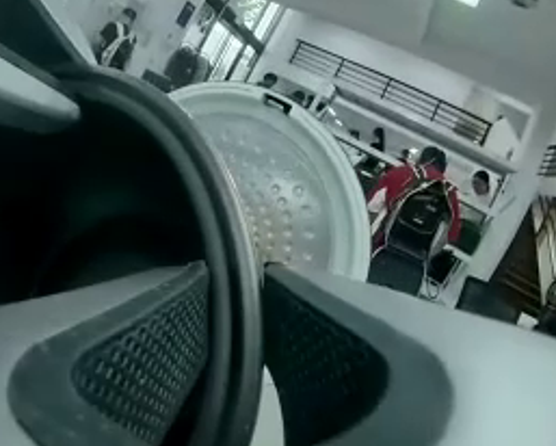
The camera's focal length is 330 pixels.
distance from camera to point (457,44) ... 275.2 cm
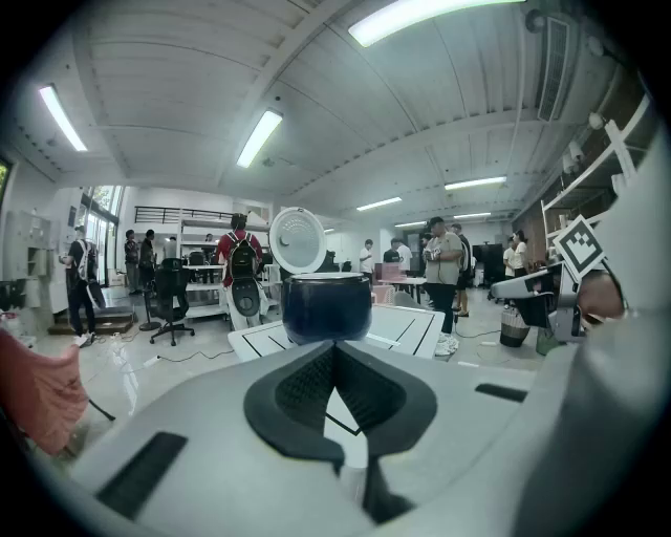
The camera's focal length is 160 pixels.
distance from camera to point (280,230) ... 53.3 cm
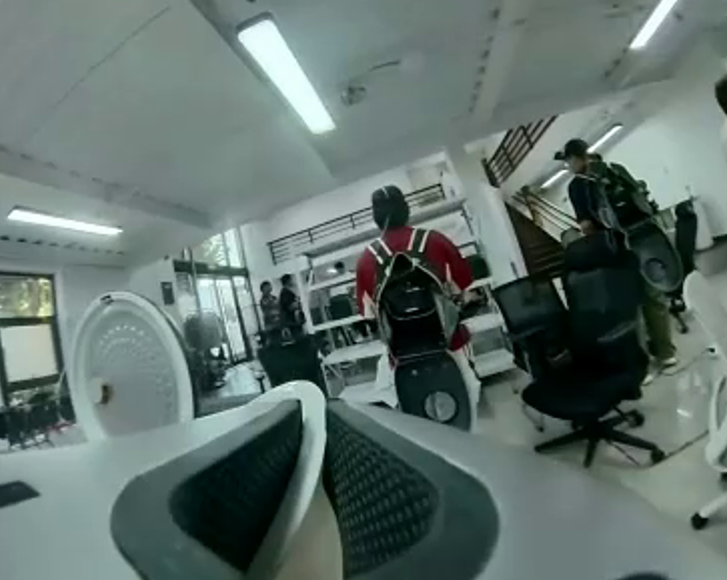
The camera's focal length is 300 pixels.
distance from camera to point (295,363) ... 240.9 cm
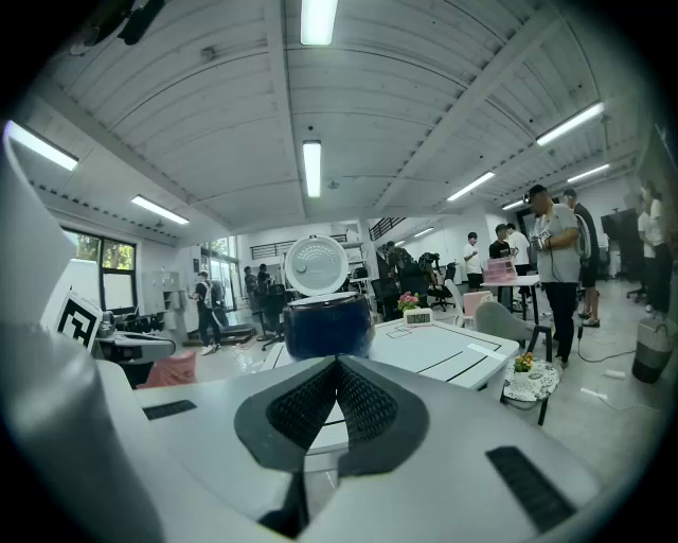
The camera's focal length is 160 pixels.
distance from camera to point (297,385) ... 6.9 cm
